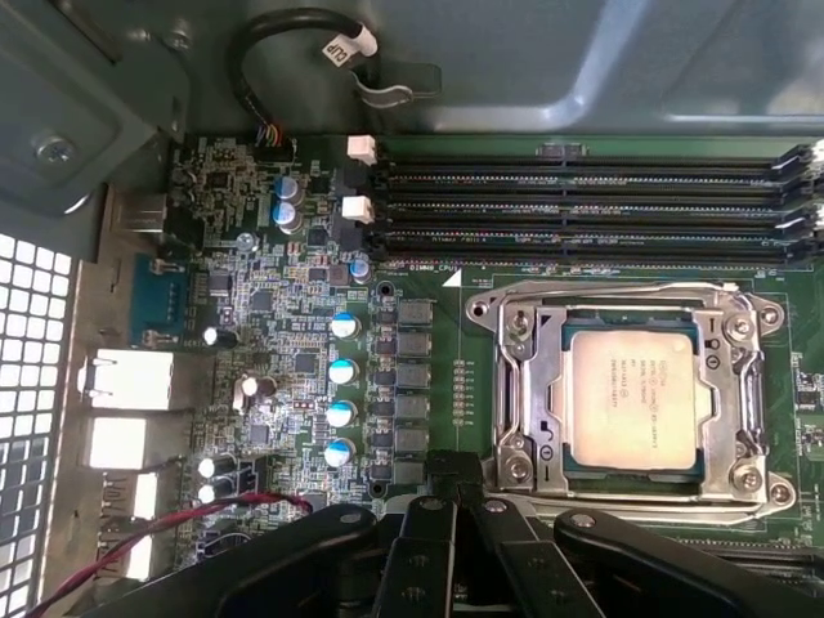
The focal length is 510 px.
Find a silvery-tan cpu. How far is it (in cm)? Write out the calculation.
Location: (634, 395)
Edge pixels: (631, 330), (631, 470)
Apparent size = 470 - 330 = 140 px
Physical size ≈ 4.3 cm
Distance from the camera = focal length * physical size / apparent size = 510 * 4.3 / 140 = 15.7 cm
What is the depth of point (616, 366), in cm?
15.8
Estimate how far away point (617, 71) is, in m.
0.145
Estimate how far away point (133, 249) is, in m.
0.165
